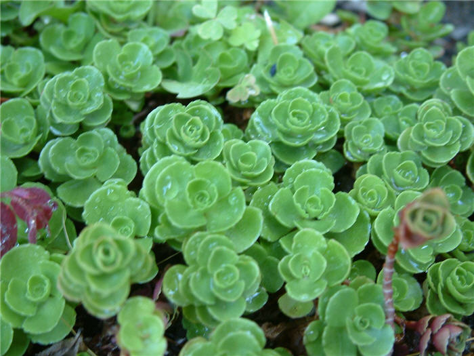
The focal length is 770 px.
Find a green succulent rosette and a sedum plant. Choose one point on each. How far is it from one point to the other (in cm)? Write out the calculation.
Green succulent rosette: at (194, 194), depth: about 25.3 cm
Sedum plant: at (105, 269), depth: about 21.8 cm
Difference in the image plane: about 3.1 cm
Depth difference = 25.3 - 21.8 = 3.5 cm
Straight-line distance = sqrt(difference in the image plane^2 + depth difference^2) = sqrt(3.1^2 + 3.5^2) = 4.7 cm
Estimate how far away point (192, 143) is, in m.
0.271
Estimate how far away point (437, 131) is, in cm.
29.1
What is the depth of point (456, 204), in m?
0.297
